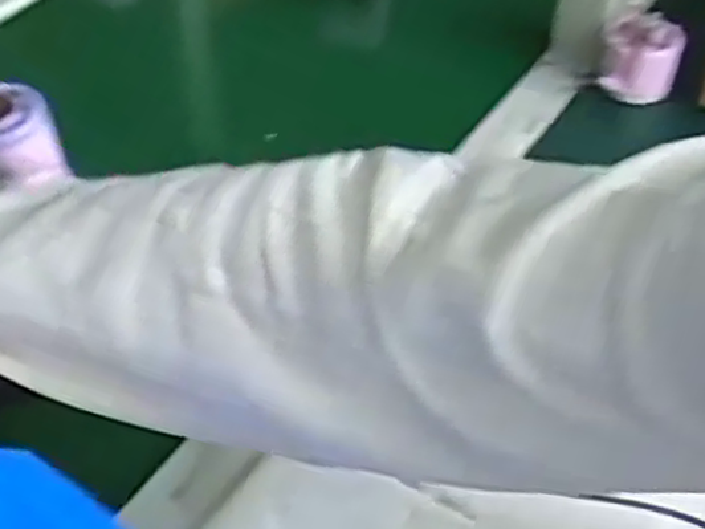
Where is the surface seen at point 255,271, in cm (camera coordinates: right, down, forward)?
(-3.6, 0.3, 37.4)

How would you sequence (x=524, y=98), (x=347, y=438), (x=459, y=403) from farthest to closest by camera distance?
(x=524, y=98), (x=347, y=438), (x=459, y=403)

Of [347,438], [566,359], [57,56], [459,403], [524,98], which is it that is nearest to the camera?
[566,359]

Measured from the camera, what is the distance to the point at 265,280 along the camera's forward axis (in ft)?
1.217

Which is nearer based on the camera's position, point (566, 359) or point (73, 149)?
point (566, 359)

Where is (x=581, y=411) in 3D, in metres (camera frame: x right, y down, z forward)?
(0.078, 0.050, 0.335)

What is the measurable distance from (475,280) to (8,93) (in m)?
0.435

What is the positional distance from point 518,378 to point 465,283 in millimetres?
37

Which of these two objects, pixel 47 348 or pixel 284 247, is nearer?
pixel 284 247

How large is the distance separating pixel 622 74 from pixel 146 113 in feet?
1.445

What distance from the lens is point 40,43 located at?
875 mm

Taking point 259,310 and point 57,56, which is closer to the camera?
point 259,310

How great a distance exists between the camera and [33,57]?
34.46 inches

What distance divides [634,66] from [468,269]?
17.85 inches

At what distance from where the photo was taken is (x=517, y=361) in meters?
0.328

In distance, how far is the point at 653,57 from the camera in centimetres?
72.2

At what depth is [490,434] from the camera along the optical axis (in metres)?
0.362

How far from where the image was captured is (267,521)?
1.594 ft

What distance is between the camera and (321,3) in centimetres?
86.6

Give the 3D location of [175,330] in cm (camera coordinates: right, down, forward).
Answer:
(-6.9, 2.6, 39.3)

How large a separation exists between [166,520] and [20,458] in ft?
0.511

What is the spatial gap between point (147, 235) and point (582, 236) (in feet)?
0.538

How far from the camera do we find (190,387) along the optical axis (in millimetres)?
405
